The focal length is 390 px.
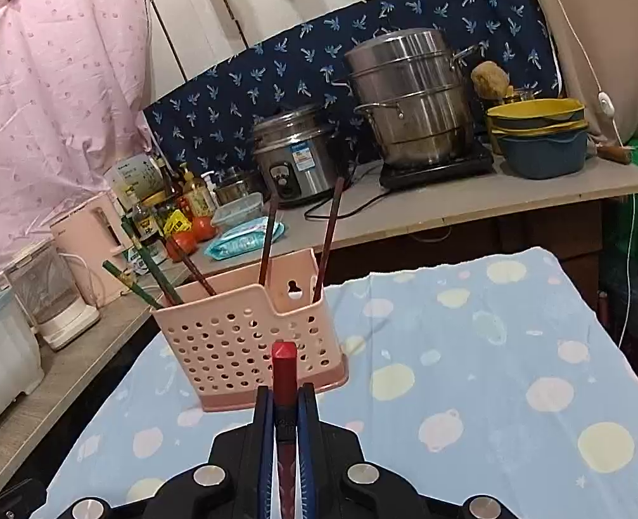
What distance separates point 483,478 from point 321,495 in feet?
0.860

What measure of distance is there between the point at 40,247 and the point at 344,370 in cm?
70.2

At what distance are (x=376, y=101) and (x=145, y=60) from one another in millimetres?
1018

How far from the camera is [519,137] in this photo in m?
0.703

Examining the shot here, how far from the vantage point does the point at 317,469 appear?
75 mm

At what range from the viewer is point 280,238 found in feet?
2.968

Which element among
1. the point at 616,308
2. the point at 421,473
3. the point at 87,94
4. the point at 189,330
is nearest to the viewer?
the point at 421,473

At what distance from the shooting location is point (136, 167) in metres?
1.317

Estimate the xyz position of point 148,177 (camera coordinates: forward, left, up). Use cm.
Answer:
(134.9, 62.6, 31.6)

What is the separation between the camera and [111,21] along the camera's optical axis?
1112mm

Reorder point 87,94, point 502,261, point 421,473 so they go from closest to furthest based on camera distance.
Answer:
1. point 421,473
2. point 502,261
3. point 87,94

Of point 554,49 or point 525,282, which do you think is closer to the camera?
point 525,282

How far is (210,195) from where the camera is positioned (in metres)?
1.297

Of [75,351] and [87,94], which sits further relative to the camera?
[87,94]

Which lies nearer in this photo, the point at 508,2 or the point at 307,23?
the point at 508,2

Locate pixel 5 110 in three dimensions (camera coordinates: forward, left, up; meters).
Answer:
(0.784, 0.860, 0.456)

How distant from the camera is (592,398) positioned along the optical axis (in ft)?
0.920

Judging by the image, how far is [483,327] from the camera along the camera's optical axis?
0.433 meters

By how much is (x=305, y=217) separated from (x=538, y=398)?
29.58 inches

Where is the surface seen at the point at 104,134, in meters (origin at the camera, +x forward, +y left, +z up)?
(1.173, 0.730, 0.454)

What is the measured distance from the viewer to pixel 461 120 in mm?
859

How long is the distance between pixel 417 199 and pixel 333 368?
0.530m

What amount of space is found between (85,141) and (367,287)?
108.3 cm
